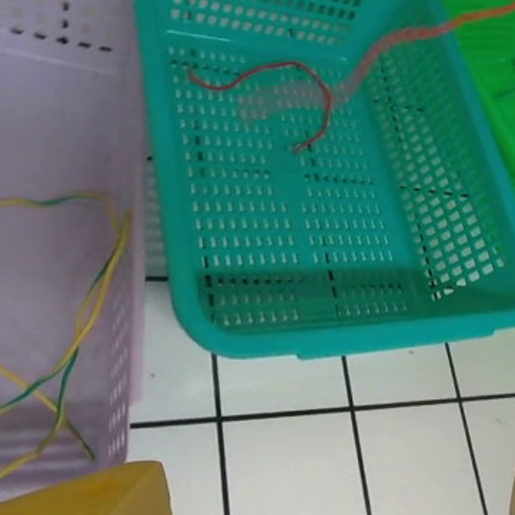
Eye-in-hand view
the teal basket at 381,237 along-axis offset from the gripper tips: 38.6 centimetres
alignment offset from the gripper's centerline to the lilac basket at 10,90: left: 23.2 centimetres, then up: 1.8 centimetres
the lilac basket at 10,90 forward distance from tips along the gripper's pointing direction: 34.7 centimetres
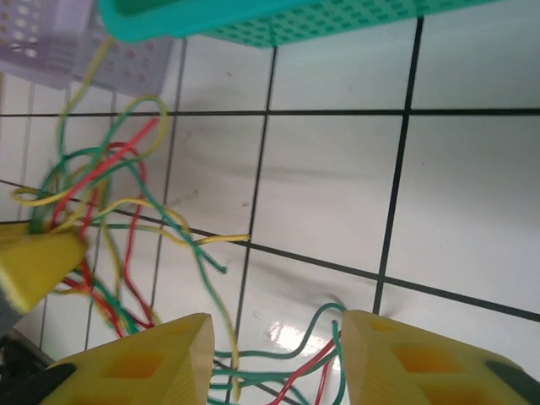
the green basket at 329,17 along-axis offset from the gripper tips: 14.1 centimetres
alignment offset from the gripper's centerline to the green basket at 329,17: right: 3.0 centimetres, then up: 8.4 centimetres
